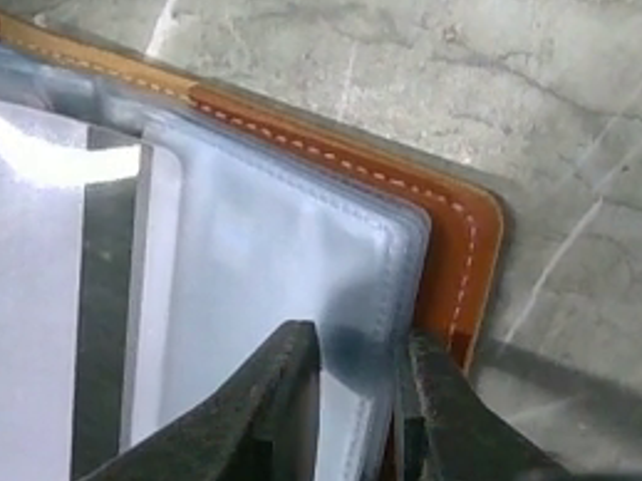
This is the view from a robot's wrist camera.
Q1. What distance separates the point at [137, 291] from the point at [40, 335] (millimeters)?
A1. 27 mm

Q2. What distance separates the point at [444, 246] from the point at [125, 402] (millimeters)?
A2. 74 mm

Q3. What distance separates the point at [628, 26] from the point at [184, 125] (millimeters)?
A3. 75 mm

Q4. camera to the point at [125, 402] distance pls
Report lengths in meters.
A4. 0.186 m

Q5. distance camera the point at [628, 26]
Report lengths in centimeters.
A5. 12.5 cm

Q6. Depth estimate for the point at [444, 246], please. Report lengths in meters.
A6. 0.148 m

